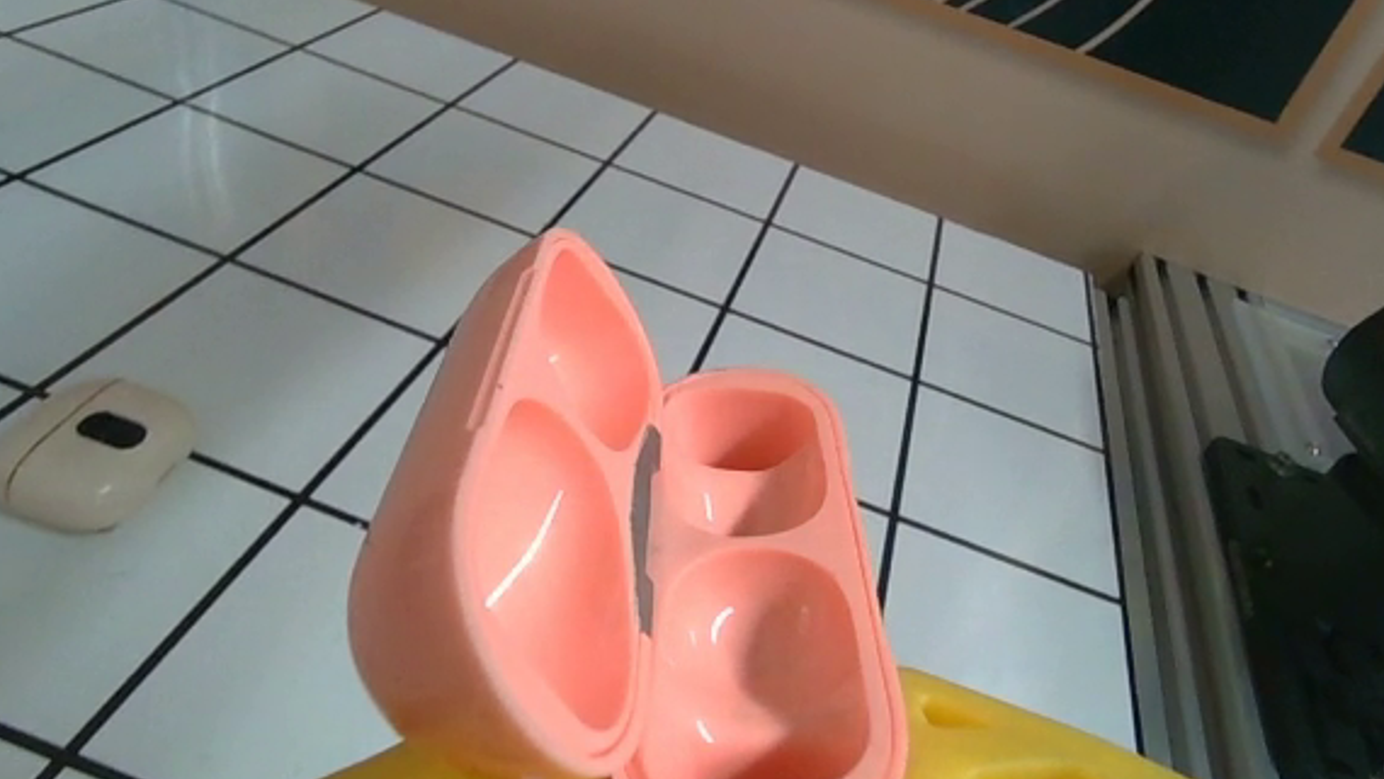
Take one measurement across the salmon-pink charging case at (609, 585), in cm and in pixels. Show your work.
Real size ≈ 4.1 cm
Edge pixels: (404, 454), (901, 772)
Size in the image = √((901 - 404)² + (772 - 454)²) = 590 px
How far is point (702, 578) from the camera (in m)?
0.08
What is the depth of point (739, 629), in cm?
7.9
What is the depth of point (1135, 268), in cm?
66.6
